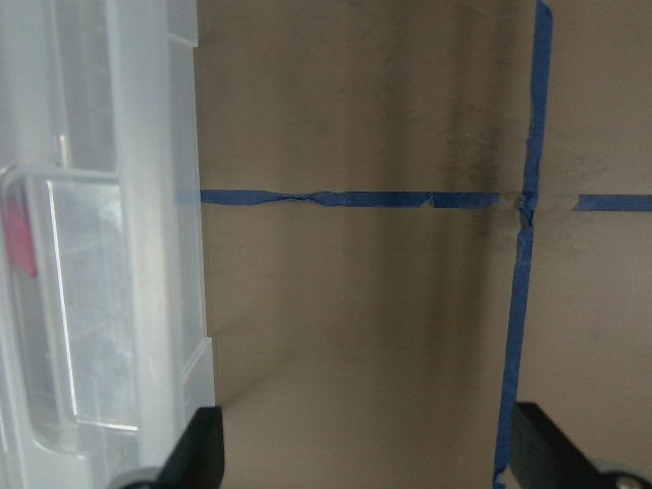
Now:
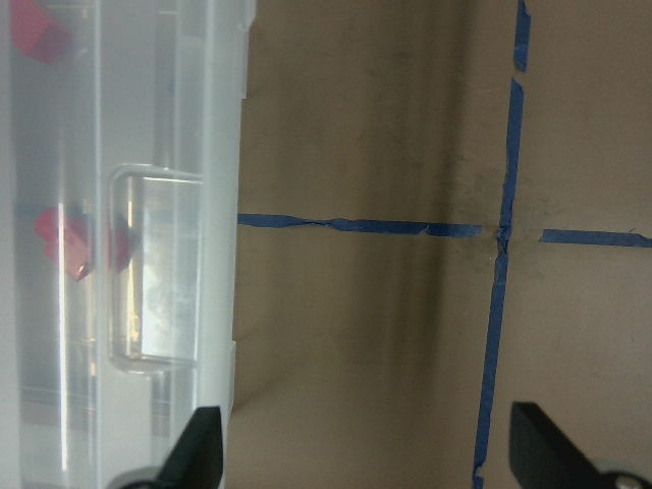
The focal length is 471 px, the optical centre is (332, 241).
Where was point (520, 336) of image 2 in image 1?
[548, 326]
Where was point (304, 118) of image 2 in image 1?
[272, 68]
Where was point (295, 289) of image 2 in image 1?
[276, 277]
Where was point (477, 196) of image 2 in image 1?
[493, 156]
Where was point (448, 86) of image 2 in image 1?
[453, 13]
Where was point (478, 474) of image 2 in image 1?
[499, 481]
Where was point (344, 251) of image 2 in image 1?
[331, 230]
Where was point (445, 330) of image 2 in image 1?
[457, 320]
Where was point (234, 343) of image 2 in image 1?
[209, 340]
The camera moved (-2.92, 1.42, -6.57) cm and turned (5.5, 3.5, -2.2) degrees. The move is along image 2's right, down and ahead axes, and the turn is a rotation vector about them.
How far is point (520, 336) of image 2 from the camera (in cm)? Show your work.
In image 1: (548, 326)
Lens distortion: small
With the camera's turn undone = (548, 326) rotated by (-5.5, -3.5, 2.2) degrees = (514, 379)
Disparity in y = 379 - 336 = 43 px
Pixels from centre = 379 - 241 = 138 px
Depth = (focal length * move down - pixels from centre * move ahead) / disparity = (471 * 1.42 - 138 * (-6.57)) / 43 = (668.82 - (-906.66)) / 43 = 1575.48 / 43 = 36.6 cm
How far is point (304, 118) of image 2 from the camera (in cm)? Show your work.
In image 1: (272, 68)
Lens distortion: small
With the camera's turn undone = (272, 68) rotated by (-5.5, -3.5, 2.2) degrees = (250, 114)
Disparity in x = 250 - 304 = -54 px
Pixels from centre = 250 - 332 = -82 px
Depth = (focal length * move right - pixels from centre * move ahead) / disparity = (471 * (-2.92) - (-82) * (-6.57)) / (-54) = (-1375.32 - 538.74) / (-54) = -1914.06 / (-54) = 35.4 cm
